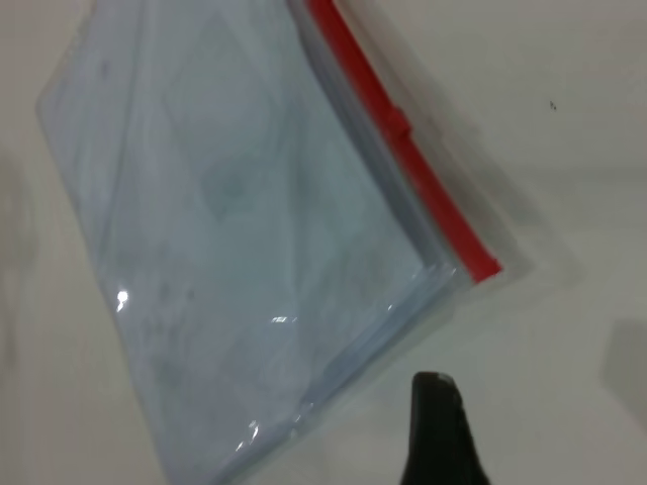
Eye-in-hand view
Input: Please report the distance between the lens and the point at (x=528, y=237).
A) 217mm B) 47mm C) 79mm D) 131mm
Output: A
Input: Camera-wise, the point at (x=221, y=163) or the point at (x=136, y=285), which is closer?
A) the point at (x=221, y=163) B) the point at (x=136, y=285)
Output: A
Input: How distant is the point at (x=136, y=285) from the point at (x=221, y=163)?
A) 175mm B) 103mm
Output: B
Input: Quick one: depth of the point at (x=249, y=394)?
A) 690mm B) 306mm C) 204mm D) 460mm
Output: B
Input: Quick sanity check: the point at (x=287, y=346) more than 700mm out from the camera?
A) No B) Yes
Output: A
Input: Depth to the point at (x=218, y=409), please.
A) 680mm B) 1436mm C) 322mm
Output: C
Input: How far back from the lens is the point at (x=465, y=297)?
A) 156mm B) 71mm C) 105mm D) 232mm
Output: D
